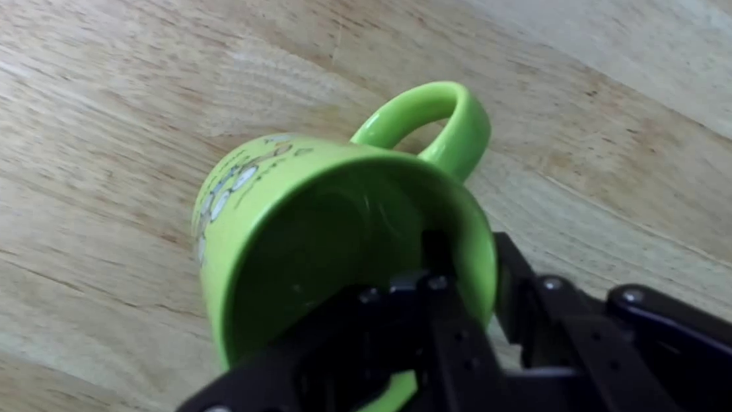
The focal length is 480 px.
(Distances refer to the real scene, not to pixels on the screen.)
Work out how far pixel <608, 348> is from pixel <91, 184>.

Approx. 23.4 centimetres.

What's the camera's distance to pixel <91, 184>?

Approx. 23.8 centimetres.

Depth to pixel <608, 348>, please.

Approx. 9.3 centimetres.

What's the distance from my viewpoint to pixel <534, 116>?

Approx. 22.3 centimetres.

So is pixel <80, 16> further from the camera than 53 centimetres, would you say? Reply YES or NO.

NO.

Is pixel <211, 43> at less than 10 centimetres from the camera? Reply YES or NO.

NO.

